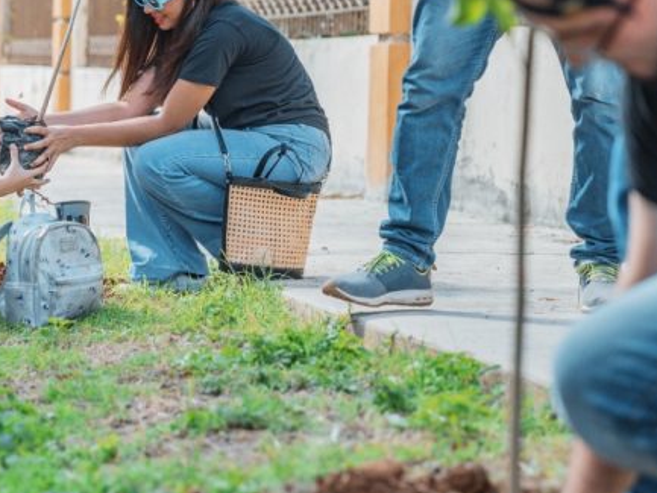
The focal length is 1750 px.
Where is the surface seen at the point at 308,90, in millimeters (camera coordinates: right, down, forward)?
(-68, -541, 6051)

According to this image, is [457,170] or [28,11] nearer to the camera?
[457,170]

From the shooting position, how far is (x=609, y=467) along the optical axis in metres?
2.40

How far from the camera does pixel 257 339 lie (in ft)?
14.9

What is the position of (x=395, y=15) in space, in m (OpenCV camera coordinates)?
(0.36, -1.23, 9.33)

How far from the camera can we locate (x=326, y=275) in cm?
625

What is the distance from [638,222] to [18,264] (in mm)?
3016

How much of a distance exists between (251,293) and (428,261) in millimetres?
673

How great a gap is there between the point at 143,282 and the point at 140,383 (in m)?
1.70

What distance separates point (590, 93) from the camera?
483 cm

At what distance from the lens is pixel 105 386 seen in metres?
4.16

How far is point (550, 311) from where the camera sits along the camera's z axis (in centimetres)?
500

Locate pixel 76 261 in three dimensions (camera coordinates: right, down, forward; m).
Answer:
(-0.74, 0.04, 5.19)

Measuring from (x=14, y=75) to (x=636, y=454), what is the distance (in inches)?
711

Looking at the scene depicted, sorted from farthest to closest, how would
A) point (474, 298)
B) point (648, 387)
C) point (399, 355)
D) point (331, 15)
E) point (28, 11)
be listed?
point (28, 11) > point (331, 15) > point (474, 298) > point (399, 355) > point (648, 387)

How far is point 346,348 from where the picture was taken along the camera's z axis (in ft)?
14.8

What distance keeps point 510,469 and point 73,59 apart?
584 inches

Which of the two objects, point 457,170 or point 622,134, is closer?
point 622,134

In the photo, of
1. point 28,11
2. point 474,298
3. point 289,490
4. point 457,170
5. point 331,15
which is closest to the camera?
point 289,490

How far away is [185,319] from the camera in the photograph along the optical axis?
203 inches

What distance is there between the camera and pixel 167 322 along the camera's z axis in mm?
5161

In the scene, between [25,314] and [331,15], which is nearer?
[25,314]

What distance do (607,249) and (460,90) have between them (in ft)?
2.03
